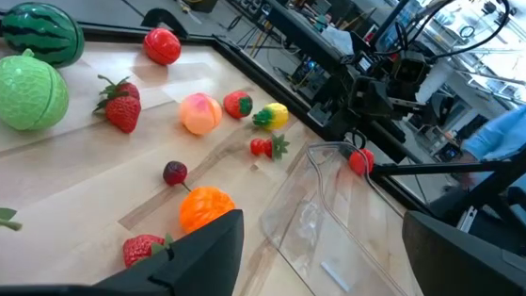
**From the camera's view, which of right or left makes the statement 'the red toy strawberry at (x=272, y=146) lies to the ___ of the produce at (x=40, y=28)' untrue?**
left

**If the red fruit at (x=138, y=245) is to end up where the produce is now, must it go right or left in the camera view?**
left

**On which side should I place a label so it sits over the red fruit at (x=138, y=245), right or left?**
left

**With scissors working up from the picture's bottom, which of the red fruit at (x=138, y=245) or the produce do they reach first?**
the red fruit

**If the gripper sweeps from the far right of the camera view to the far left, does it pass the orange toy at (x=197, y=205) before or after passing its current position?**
after

